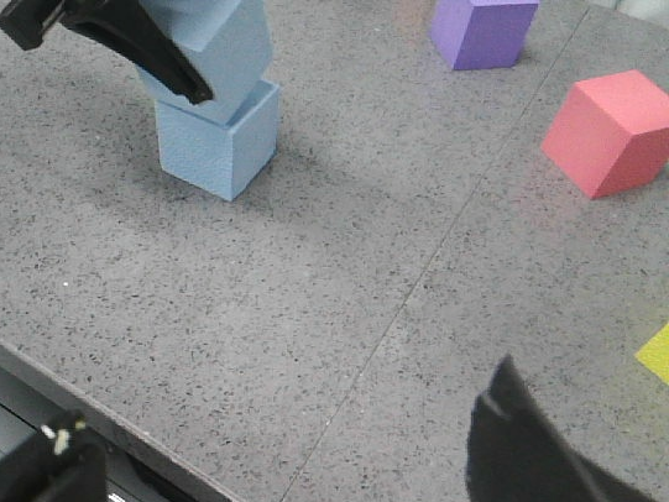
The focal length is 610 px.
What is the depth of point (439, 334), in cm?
36.9
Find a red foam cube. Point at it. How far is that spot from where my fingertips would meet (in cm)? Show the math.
Where the fingertips would meet: at (285, 449), depth ≈ 11.7 cm
Red foam cube: at (607, 139), depth ≈ 42.4 cm
Ahead = object depth − fingertip depth = 42.4 − 11.7 = 30.7 cm
Right of the fingertips ≈ 23.1 cm
Down from the fingertips ≈ -13.1 cm
Distance = √(ahead² + right² + down²) = √(30.7² + 23.1² + (-13.1)²) = 40.6 cm
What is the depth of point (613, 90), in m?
0.435
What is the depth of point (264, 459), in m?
0.313
